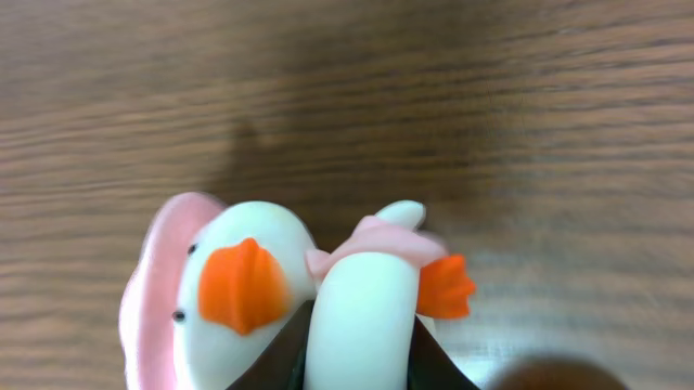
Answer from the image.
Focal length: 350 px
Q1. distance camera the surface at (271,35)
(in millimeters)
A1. 127 mm

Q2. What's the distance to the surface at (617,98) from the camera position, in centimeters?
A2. 10.7 cm

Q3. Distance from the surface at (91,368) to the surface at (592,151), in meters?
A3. 0.223 m

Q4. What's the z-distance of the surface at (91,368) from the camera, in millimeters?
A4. 160 mm

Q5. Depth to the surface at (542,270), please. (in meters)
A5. 0.117 m

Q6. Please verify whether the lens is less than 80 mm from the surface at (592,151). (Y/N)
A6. N

